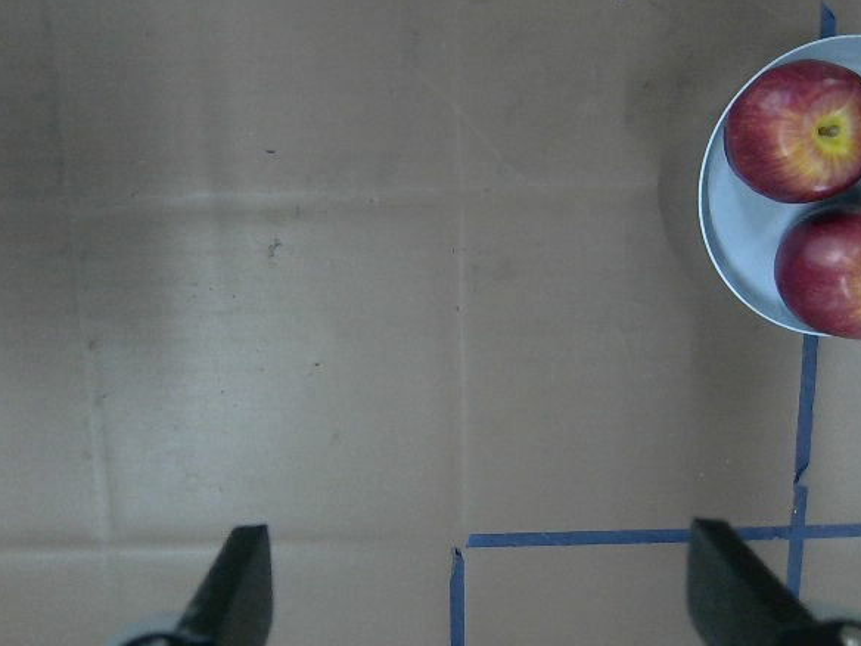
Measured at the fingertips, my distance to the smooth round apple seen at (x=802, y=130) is 0.31 metres.
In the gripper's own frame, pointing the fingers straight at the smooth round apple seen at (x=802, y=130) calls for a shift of 0.19 metres right and 0.12 metres up.
